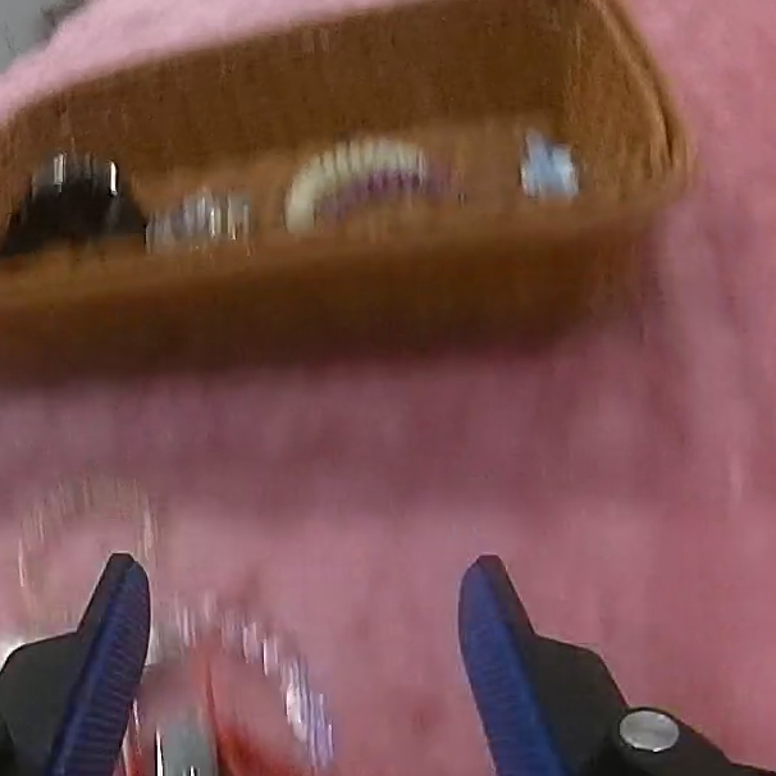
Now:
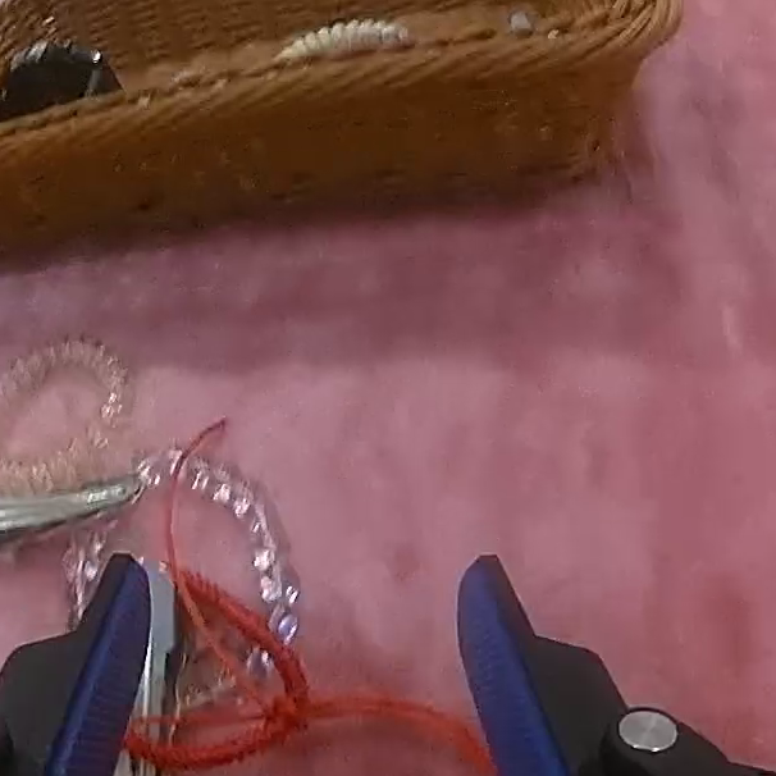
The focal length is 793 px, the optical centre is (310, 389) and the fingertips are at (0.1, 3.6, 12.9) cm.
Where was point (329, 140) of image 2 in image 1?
[352, 286]
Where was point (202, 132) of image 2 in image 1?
[228, 284]
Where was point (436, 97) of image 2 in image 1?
[456, 255]
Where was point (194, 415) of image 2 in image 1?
[226, 562]
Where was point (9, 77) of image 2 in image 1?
[30, 193]
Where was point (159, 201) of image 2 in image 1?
[184, 335]
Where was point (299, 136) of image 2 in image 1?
[322, 283]
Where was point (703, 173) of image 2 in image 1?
[713, 308]
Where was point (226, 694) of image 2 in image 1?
out of view
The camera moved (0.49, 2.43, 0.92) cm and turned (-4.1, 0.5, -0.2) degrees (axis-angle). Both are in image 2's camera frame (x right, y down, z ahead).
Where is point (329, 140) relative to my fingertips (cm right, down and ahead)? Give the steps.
Same point in image 1: (352, 286)
Lens distortion: too large to triangulate
Estimated depth: about 20.6 cm
Right of the camera: about 0.5 cm
Down from the camera: about -6.7 cm
Offset = (right, down, depth) - fingertips = (0.5, -6.7, 20.6) - (0.1, 3.6, 12.9) = (0.4, -10.3, 7.7) cm
Between the fingers? no
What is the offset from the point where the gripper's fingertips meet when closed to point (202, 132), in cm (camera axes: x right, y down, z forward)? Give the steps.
Same point in image 1: (228, 284)
Lens distortion: too large to triangulate
Estimated depth: about 19.9 cm
Right of the camera: about -2.8 cm
Down from the camera: about -6.8 cm
Offset = (right, down, depth) - fingertips = (-2.8, -6.8, 19.9) - (0.1, 3.6, 12.9) = (-2.9, -10.4, 7.0) cm
Between the fingers? no
